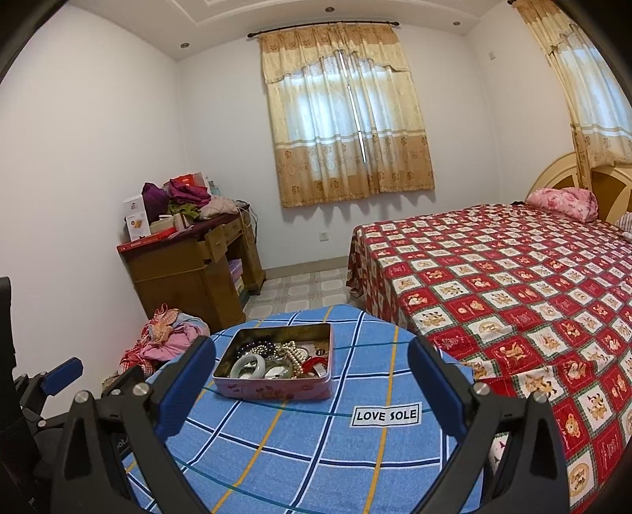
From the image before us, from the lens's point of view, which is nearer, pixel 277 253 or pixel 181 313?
pixel 181 313

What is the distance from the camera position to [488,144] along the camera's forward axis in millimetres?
1847

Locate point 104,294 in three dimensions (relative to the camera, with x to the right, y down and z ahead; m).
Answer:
(-1.159, 0.140, 1.003)

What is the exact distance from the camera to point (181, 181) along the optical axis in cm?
166.1

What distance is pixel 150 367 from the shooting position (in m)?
1.015

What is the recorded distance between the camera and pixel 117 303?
43.67 inches

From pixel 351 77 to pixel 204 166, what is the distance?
1.703 meters

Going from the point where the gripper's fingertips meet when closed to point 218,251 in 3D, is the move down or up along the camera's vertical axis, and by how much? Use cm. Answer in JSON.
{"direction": "up", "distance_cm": 14.3}

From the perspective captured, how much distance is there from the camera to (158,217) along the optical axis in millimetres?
1328

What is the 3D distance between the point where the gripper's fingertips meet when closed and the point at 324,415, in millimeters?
253

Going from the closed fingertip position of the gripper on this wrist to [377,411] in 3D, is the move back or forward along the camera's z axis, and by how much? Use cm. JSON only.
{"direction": "forward", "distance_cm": 16.3}

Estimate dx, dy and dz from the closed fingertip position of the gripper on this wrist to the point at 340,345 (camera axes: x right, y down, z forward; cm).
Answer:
(6.1, 11.2, 32.9)

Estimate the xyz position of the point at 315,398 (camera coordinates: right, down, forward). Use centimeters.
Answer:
(1.1, 20.0, 34.2)

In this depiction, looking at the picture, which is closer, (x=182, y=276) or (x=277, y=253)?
(x=182, y=276)

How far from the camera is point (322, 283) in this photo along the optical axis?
7.245 feet

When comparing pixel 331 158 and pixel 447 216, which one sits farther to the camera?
pixel 331 158

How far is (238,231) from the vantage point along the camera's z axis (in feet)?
6.345

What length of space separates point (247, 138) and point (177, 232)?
53.54 inches

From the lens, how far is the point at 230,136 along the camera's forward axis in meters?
2.017

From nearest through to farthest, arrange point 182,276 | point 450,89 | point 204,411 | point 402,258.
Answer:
point 204,411 < point 402,258 < point 182,276 < point 450,89

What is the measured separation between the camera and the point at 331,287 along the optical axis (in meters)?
2.097

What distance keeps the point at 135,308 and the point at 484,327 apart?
1.719 m

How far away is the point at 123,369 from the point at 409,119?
2943mm

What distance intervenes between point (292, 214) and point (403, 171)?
3.788 ft

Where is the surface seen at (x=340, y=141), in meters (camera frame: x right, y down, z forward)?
(0.290, -1.176, 1.986)

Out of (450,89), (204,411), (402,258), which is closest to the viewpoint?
(204,411)

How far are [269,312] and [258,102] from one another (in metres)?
1.952
